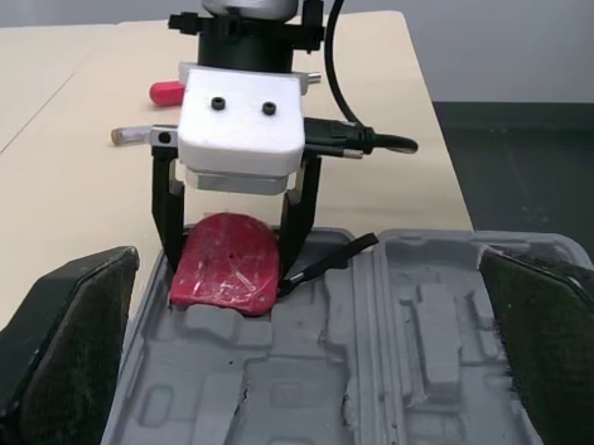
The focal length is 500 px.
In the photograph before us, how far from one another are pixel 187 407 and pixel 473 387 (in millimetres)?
134

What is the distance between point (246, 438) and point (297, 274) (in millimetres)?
97

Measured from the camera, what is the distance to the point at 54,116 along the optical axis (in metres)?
0.483

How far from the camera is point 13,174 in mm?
408

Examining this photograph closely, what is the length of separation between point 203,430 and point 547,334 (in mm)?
181

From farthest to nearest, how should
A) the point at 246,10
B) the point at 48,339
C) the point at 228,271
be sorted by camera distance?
the point at 228,271 > the point at 246,10 > the point at 48,339

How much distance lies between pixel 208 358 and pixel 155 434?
43 millimetres

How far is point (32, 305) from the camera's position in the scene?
0.223 ft

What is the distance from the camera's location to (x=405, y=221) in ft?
1.111

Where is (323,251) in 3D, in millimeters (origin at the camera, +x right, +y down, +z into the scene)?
(16, 18, 300)

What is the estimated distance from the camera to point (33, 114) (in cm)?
49.0

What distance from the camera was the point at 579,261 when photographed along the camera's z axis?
0.278 m

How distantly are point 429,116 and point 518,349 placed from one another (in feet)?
1.225

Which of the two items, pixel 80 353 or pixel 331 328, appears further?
pixel 331 328

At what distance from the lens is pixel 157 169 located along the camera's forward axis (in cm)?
25.0

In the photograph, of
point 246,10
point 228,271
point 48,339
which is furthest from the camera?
point 228,271

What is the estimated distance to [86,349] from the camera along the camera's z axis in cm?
7.2

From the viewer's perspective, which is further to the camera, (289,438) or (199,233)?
(199,233)

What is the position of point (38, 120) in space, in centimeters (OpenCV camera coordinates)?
(-25.8, -10.2, 47.8)

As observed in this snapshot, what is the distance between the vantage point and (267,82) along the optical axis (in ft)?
0.637

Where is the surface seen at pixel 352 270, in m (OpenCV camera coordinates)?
(0.031, 0.027, 0.283)

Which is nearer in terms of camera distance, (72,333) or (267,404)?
(72,333)

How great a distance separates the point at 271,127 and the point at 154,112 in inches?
13.00
